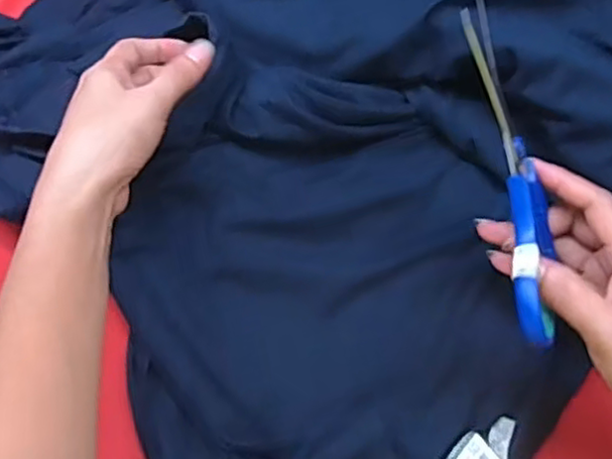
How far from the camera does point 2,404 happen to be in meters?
0.327

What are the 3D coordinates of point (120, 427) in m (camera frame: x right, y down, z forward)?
(-0.114, 0.118, 0.451)

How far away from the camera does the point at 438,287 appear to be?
46.0 cm

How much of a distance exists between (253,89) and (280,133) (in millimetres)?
35

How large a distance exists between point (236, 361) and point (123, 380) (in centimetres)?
7.6

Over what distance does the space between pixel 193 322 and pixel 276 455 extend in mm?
94

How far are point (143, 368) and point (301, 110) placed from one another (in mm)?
195

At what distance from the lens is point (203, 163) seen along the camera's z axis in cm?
44.6

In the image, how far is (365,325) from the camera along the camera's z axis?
0.456m

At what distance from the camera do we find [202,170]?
1.465 feet

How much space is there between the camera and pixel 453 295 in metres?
0.458

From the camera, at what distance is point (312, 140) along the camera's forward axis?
45.8 cm

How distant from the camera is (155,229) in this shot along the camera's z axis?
447 mm

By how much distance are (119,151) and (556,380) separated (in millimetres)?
303

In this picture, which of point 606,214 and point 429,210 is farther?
point 429,210

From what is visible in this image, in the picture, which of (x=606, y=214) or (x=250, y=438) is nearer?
(x=606, y=214)

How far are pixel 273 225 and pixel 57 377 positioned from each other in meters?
0.170

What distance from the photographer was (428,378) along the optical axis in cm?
44.8

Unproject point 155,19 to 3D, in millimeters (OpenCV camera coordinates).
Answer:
(-119, -167, 507)

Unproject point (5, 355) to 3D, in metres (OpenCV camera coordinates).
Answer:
(-0.138, 0.055, 0.331)
